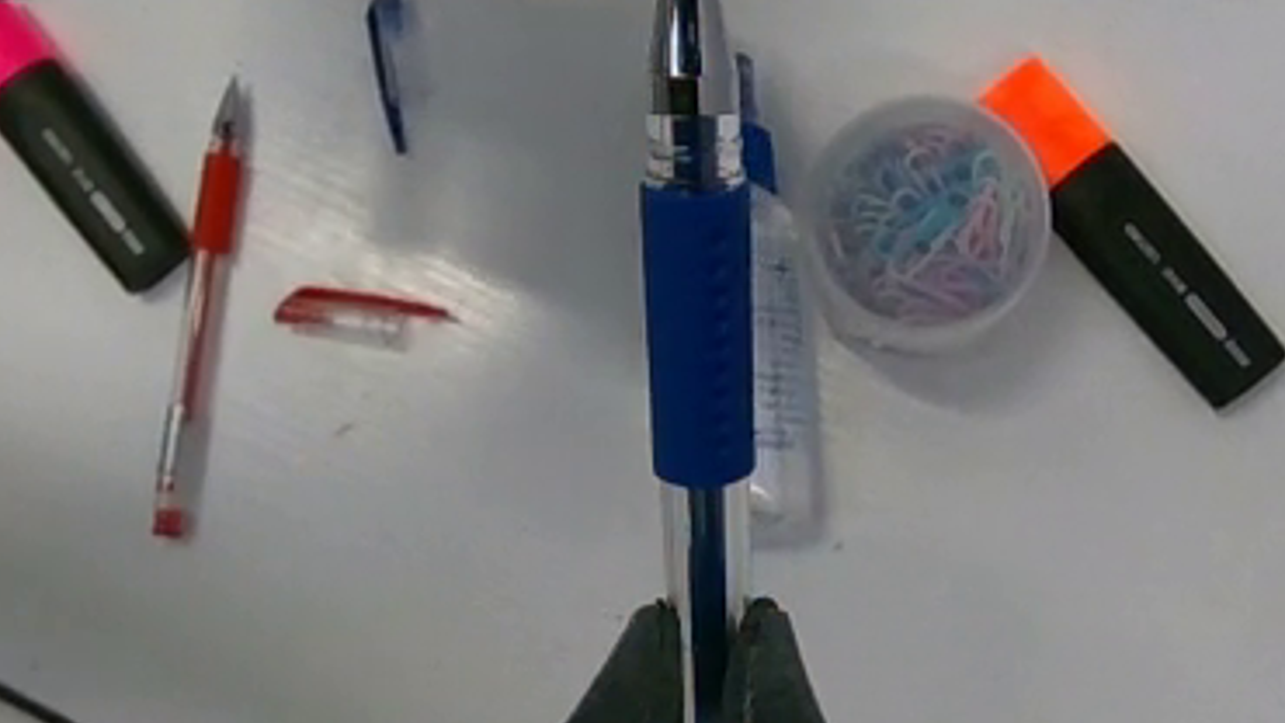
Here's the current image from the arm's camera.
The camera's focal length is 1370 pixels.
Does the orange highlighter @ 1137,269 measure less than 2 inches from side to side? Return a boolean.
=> true
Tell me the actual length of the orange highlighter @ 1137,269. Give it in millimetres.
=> 106 millimetres
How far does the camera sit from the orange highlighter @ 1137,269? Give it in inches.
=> 14.0 inches
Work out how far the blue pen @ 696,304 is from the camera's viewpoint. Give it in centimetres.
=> 12.9 centimetres
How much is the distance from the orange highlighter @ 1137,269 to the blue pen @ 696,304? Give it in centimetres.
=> 25.2 centimetres
